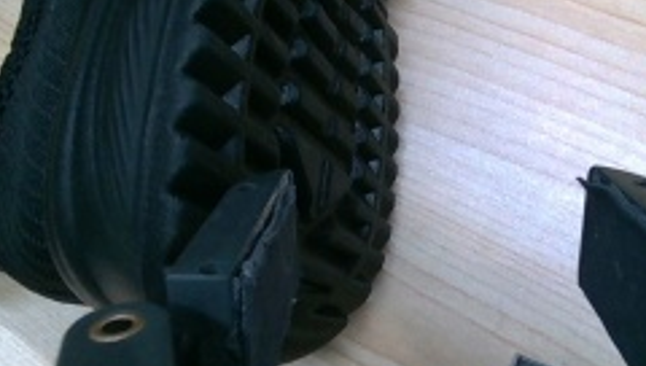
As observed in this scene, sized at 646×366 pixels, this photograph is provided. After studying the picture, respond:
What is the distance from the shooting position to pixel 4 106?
161 mm

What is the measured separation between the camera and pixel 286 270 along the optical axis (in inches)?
3.42

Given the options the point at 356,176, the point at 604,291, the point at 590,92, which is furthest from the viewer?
the point at 590,92

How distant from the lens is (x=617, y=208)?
84 mm

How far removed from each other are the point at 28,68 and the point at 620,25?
170mm

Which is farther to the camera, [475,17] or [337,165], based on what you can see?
[475,17]

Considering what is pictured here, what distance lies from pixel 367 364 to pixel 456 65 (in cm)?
9.7

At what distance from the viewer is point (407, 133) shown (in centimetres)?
17.9

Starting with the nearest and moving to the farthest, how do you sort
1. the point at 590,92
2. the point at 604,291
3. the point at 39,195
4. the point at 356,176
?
the point at 604,291
the point at 39,195
the point at 356,176
the point at 590,92

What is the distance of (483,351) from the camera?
149 millimetres

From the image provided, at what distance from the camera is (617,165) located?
161 mm

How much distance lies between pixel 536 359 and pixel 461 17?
0.11 metres

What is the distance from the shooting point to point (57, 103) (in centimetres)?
11.6

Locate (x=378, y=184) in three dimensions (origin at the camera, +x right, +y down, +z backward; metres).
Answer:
(0.015, 0.000, -0.154)

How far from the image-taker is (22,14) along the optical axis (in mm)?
174

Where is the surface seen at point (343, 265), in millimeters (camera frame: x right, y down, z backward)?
(5, 19, -140)

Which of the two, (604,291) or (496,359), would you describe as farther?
(496,359)

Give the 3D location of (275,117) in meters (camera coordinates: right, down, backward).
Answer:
(-0.009, -0.013, -0.118)

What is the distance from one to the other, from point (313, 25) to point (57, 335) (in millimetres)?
116

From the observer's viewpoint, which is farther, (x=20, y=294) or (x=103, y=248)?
(x=20, y=294)

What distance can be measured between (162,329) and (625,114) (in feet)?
0.50

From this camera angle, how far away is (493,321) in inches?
5.96
